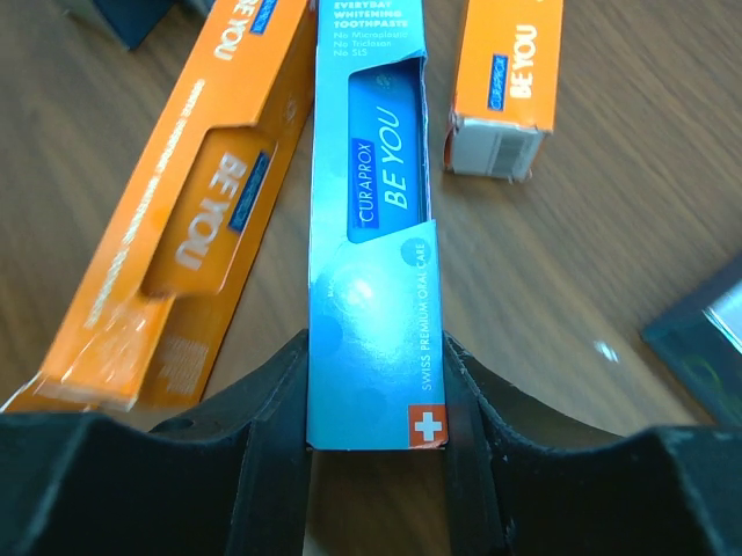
What's the depth to the orange box at (145,323)? Round it. The orange box at (145,323) lies at roughly 0.13 m from the camera.
I'd like the distance from the camera to the blue toothpaste at (385,173). Round it. The z-distance from the camera to the blue toothpaste at (385,173) is 0.14 m.
